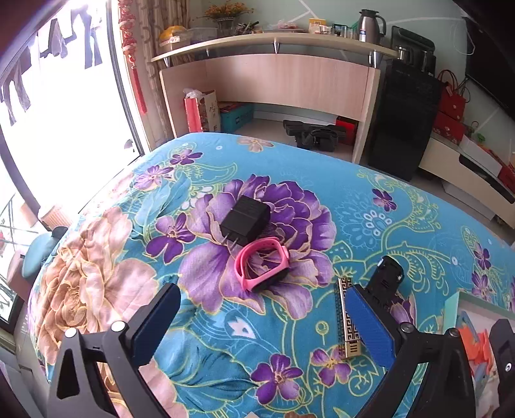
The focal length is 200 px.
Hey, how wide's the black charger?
0.043 m wide.
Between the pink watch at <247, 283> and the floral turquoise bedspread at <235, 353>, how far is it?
Roughly 0.069 m.
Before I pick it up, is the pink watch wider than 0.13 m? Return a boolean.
false
